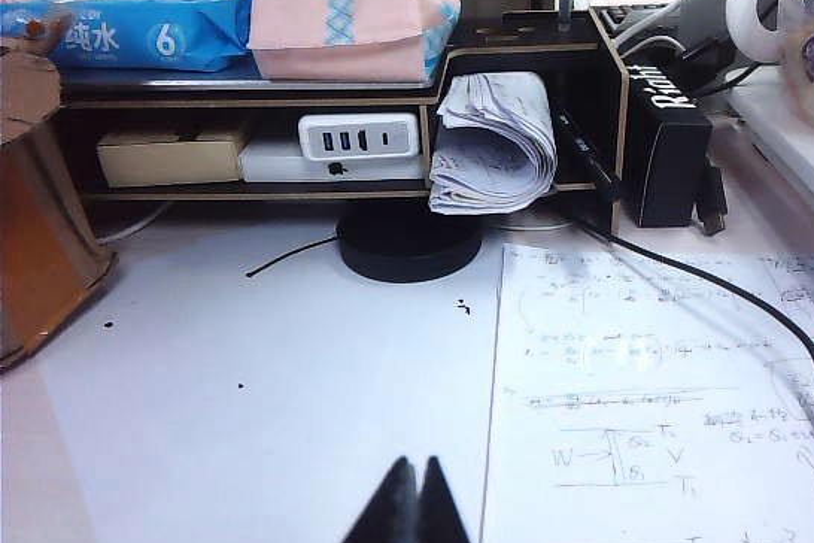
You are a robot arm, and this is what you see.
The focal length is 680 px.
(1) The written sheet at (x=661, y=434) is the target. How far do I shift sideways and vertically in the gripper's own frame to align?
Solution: right by 3.4 in / down by 6.9 in
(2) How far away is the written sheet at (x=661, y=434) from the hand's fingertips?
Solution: approx 9.8 in
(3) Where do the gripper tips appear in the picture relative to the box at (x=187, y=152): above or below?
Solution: below
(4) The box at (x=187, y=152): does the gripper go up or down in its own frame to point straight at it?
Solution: down
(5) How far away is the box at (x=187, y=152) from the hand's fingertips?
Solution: approx 16.3 in
